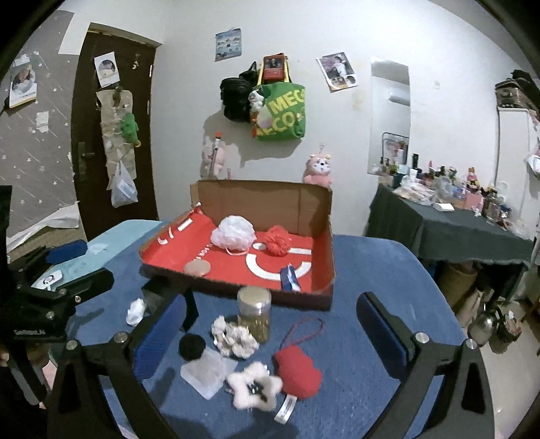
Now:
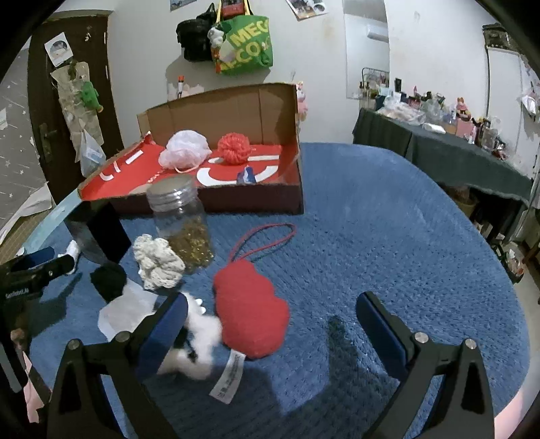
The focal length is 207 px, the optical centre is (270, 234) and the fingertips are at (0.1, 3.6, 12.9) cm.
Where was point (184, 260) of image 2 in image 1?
[257, 342]
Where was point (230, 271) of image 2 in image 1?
[285, 351]
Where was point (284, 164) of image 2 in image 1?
[317, 264]
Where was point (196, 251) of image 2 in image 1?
[262, 335]
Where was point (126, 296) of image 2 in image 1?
[209, 359]
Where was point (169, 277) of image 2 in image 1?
[247, 352]
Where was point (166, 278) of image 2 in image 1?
[244, 352]
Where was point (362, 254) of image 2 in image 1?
[366, 342]
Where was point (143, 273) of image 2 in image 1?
[220, 344]
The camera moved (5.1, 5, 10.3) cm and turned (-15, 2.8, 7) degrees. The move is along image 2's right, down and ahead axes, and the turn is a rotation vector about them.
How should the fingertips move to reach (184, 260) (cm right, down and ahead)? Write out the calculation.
Same point in image 1: (257, 342)
Lens distortion: noticeable, but triangulation still works here
With the camera's turn undone = (257, 342) rotated by (15, -2.8, -7) degrees = (257, 282)
Parallax in x = 257 - 184 = 73 px
Pixels from centre = 257 - 270 = -13 px
Depth = (focal length * move right - pixels from centre * move ahead) / parallax = (207 * 5.1 - (-13) * 10.3) / 73 = (1055.7 - (-133.9)) / 73 = 1189.6 / 73 = 16.3 cm
Right of the camera ~ -7.3 cm
Down from the camera ~ 2.2 cm
From the fingertips = (right, down, depth) - fingertips = (-7.3, 2.2, 16.3) - (0.1, 3.6, 12.9) = (-7.4, -1.4, 3.4) cm
Between the fingers? no
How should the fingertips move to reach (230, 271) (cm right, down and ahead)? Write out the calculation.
Same point in image 1: (285, 351)
Lens distortion: too large to triangulate
Depth by eye ~ 13.8 cm
Right of the camera = (x - centre x) * depth / focal length = (230 - 270) * 13.8 / 207 = -2.7 cm
Down from the camera = (y - centre y) * depth / focal length = (271 - 234) * 13.8 / 207 = 2.5 cm
From the fingertips = (right, down, depth) - fingertips = (-2.7, 2.5, 13.8) - (0.1, 3.6, 12.9) = (-2.8, -1.1, 0.9) cm
Between the fingers? maybe
